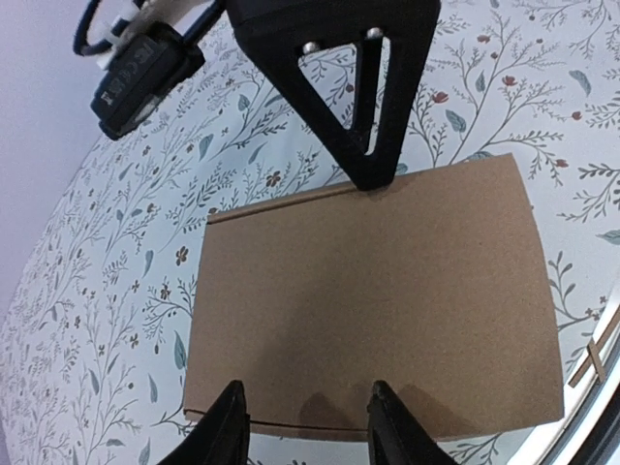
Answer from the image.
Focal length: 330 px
- Estimate the true distance between the box at pixel (368, 292) and the surface at (65, 60). Give it in cm. Round it. Just the number.
= 61
- Is the box at pixel (368, 292) more distant from the camera than 5 centimetres?
= Yes
- Next, the distance between the surface at (510, 256) and the surface at (82, 121). Give it in cm. Round it. Just the number.
= 65
- Find the depth of the surface at (65, 60). Give it in cm. Round it. Just the number.
= 41
- Checking: how far is the surface at (81, 327) from my camera right now (cm)? Round it. Just the number.
= 31
